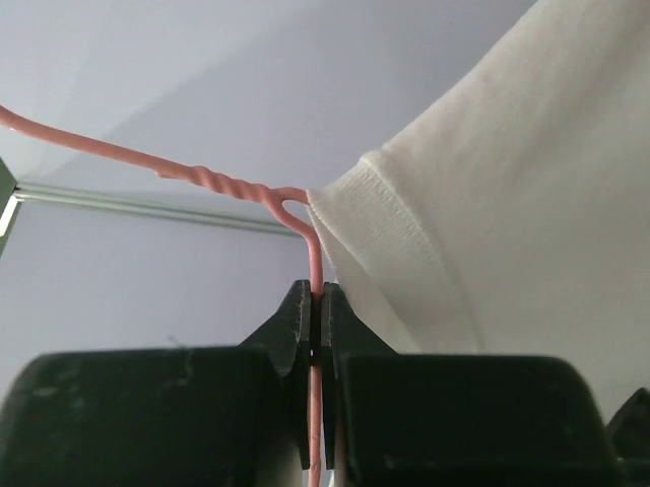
(1) How far is pixel (x=414, y=23) from pixel (x=381, y=204)? [cm] Digits only.
Solution: 46.0
(2) What distance is pixel (x=414, y=23) from the camera at? [cm] Digits only.
Solution: 51.4
(3) Estimate how far from the lens pixel (x=239, y=94) is. [cm] Digits only.
Solution: 62.7
(4) What's the difference between how far pixel (x=323, y=174) is and how far pixel (x=525, y=142) is from the camera? [cm] Digits only.
Solution: 65.8
(5) Quick one: depth of pixel (x=184, y=222)? [cm] Digits only.
Solution: 95.1
(6) depth from camera for pixel (x=595, y=135)
[cm] Digits only.
Solution: 16.8
(7) How far is pixel (x=381, y=204) from me, looking through this camera? [cm] Digits only.
Solution: 15.4
